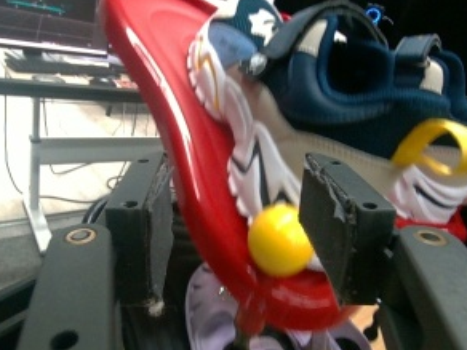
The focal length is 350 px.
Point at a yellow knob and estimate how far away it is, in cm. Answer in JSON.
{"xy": [279, 240], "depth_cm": 15.5}
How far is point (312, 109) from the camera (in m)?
0.172
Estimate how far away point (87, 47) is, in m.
1.569
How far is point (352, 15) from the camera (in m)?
0.198
